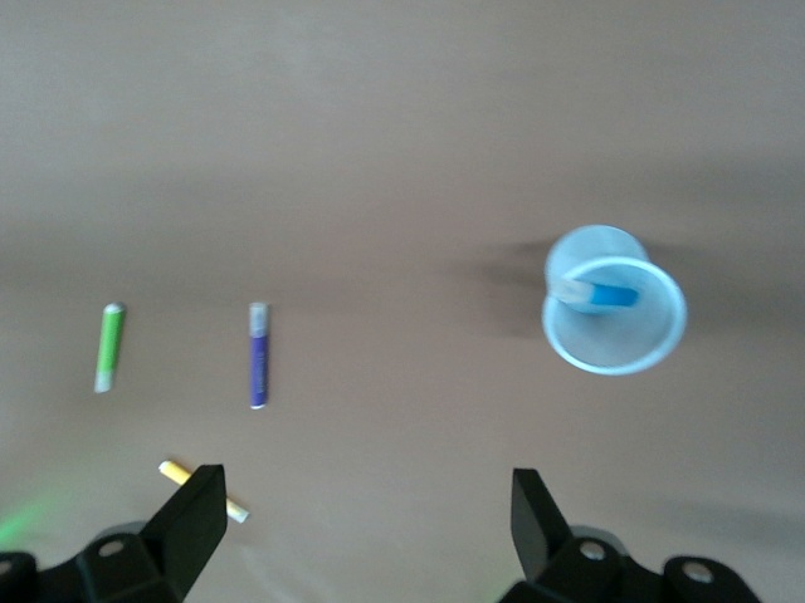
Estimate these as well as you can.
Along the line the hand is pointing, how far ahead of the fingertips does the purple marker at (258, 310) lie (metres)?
0.349m

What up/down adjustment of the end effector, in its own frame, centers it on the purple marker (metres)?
0.012m up

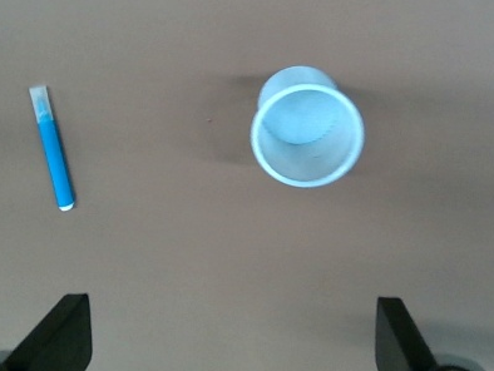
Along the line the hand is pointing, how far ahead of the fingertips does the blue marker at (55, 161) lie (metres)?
0.331m

